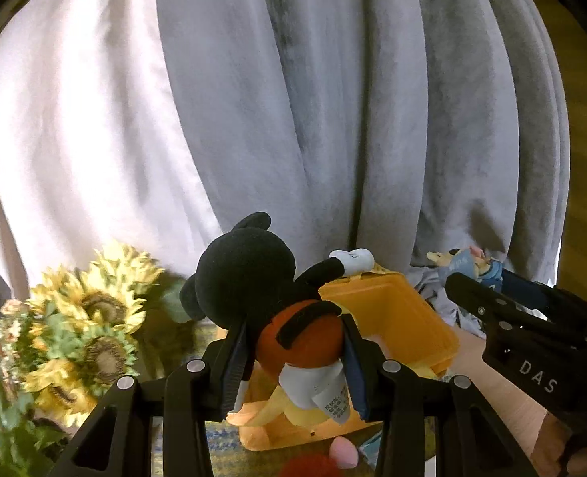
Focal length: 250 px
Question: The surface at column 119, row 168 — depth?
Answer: 0.242 m

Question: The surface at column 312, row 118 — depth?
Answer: 0.271 m

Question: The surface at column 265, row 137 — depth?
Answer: 0.261 m

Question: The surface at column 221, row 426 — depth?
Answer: 0.269 m

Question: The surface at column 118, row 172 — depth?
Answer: 0.244 m

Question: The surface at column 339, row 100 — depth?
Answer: 0.268 m

